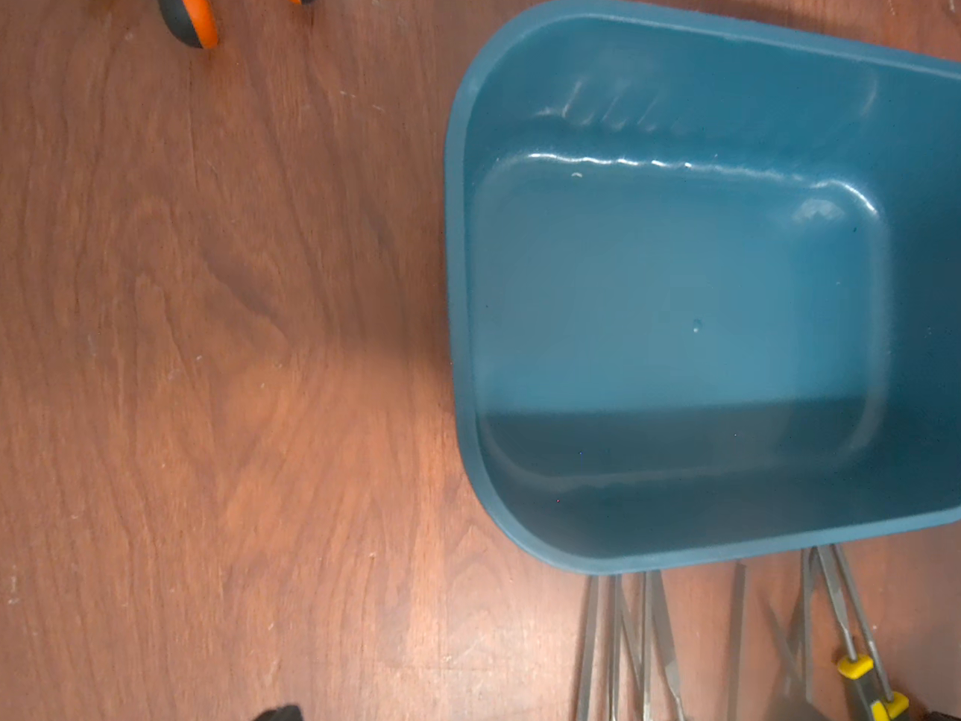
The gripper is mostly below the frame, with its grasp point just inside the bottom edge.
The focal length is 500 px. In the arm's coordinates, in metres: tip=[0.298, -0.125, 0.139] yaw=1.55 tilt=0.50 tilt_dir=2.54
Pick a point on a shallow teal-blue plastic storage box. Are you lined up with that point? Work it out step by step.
Shallow teal-blue plastic storage box: at (747, 208)
Where the gripper would land: (457, 538)
Offset right in the picture ≈ 0.139 m
Offset up in the picture ≈ 0.142 m
Picture right, in the arm's axes = (cos(yaw), sin(yaw)) = (cos(1.55), sin(1.55)) = (0.021, 1.000)
Picture up, in the arm's axes = (-sin(yaw), cos(yaw)) = (-1.000, 0.021)
Move = offset right · picture right + offset up · picture up = 0.139 · (0.021, 1.000) + 0.142 · (-1.000, 0.021) = (-0.139, 0.142) m
New position = tip + move = (0.298, -0.125) + (-0.139, 0.142) = (0.159, 0.017) m
Length of the move = √((-0.139)² + 0.142²) = 0.199 m
Lined up (within 0.02 m)? 0.199 ≥ 0.02, so no
